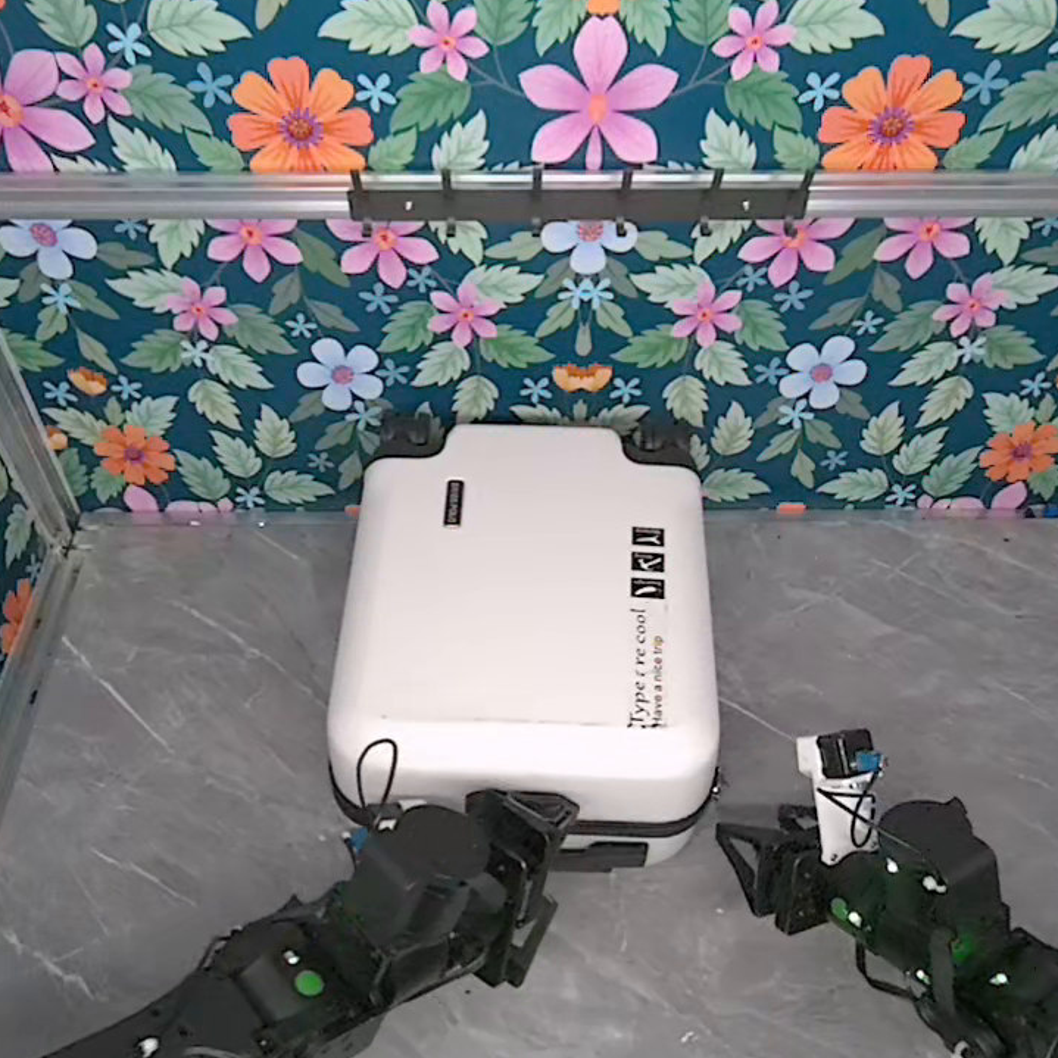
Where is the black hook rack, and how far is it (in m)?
(445, 203), 0.933 m
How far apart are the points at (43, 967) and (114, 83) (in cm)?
73.1
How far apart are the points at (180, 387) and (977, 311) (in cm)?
80.6
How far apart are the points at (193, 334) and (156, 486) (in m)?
0.231
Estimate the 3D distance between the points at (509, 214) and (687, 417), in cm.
32.2
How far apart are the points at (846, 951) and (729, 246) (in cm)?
64.1
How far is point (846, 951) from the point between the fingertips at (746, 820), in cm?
15.8
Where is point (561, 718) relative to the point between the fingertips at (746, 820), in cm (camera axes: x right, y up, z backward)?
-15.0, 8.7, 5.6
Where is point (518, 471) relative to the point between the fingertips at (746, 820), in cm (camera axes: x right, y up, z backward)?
-18.3, 29.1, -9.1
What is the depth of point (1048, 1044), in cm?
59.6
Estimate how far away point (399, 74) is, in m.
0.872
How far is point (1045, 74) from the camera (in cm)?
87.7
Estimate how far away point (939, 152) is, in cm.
93.5
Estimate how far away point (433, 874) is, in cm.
58.5
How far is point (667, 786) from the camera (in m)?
0.822
